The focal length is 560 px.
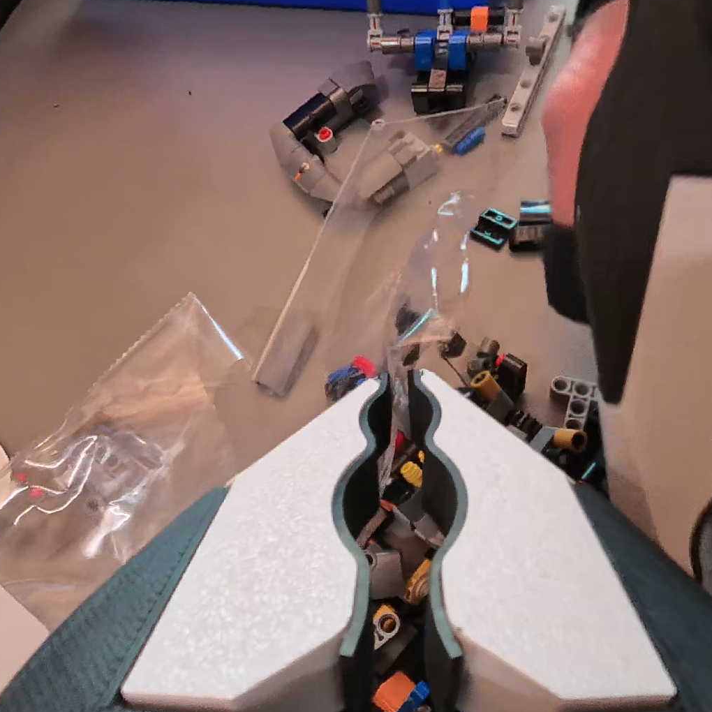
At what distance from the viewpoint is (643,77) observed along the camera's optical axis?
9.2 centimetres

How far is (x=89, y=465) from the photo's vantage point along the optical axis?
0.712ft

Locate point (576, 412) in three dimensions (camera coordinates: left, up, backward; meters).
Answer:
(-0.086, -0.023, -0.207)

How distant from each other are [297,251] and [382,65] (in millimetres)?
126

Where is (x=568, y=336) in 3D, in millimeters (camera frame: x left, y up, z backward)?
(-89, 6, -226)

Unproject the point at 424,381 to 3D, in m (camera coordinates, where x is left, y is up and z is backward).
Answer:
(-0.016, -0.007, -0.124)

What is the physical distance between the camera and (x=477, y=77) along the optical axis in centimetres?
31.2

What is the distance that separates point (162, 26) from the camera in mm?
389

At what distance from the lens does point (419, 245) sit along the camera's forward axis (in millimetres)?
265

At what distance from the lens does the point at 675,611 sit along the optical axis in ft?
0.214

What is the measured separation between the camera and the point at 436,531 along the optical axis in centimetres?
17.9

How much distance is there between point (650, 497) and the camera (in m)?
0.105

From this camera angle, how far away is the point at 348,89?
0.980 feet
